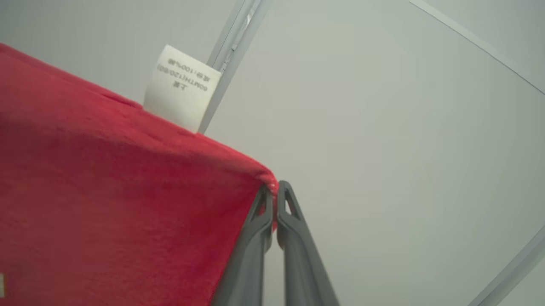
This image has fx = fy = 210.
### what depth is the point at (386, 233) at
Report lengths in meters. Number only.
0.534

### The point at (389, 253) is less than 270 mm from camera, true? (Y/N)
N

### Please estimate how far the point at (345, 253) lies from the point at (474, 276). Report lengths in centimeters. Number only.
31.7

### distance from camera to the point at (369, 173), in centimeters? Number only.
52.8

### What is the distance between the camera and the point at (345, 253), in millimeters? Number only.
560

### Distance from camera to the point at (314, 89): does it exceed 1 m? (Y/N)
N

